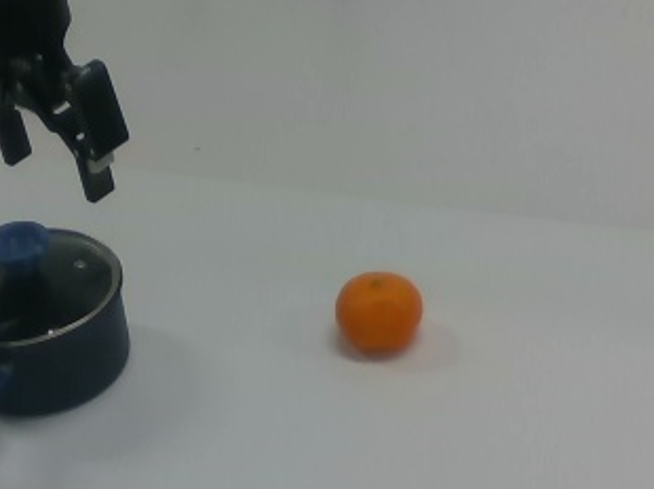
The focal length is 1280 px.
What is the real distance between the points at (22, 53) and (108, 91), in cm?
5.9
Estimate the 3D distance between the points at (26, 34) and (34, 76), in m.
0.037
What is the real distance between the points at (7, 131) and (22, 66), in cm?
9.1
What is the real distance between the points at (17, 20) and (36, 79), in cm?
4.8
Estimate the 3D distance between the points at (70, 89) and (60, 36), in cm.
4.0
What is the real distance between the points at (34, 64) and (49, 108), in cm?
3.1
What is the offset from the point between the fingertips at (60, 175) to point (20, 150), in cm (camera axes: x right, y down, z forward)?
-3.1, -2.0, 2.5
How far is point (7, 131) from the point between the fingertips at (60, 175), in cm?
5.1
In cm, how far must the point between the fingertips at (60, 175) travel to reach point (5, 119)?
5.7
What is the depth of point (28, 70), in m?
0.829
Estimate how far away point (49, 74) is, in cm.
81.6
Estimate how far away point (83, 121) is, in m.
0.811
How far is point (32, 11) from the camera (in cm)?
79.4
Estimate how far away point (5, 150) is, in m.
0.918
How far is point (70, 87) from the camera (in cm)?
79.7
